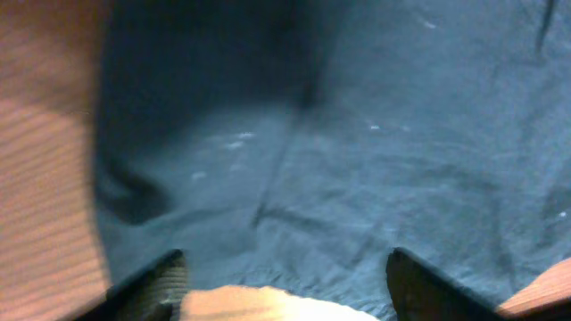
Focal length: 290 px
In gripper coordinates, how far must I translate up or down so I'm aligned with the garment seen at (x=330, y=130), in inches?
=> 1.1 inches up
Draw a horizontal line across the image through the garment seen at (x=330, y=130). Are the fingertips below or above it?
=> below
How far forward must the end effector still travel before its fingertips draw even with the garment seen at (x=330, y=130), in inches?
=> 1.9 inches
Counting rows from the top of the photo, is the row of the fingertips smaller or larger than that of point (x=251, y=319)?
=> smaller
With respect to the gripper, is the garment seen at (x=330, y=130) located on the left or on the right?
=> right
